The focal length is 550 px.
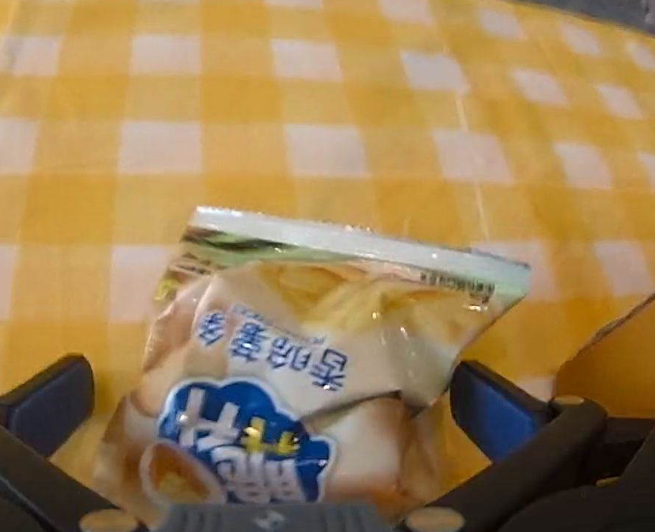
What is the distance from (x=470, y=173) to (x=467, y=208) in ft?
0.065

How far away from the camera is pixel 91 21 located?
0.224 meters

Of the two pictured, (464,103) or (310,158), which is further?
(464,103)

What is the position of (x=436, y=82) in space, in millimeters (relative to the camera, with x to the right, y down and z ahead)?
(53, -86, 252)

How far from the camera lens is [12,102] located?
19.2 cm

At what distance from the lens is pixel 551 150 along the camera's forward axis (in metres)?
0.249

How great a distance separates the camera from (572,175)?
0.243 metres

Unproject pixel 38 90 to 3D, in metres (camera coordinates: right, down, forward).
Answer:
(-0.117, -0.071, 0.198)

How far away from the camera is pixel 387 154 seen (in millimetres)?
221

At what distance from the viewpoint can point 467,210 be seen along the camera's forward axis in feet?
0.710

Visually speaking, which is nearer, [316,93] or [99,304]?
[99,304]

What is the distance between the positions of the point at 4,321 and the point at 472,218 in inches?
6.76

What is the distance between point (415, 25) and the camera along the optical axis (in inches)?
10.79

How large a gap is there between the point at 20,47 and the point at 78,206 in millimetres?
97

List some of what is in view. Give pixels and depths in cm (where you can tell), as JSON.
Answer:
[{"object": "counter", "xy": [61, 118], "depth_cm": 19.4}, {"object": "chip bag", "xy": [283, 385]}]

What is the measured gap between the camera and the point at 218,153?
7.98 inches

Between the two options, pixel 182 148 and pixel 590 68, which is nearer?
pixel 182 148

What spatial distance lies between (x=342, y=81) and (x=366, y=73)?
0.014 m
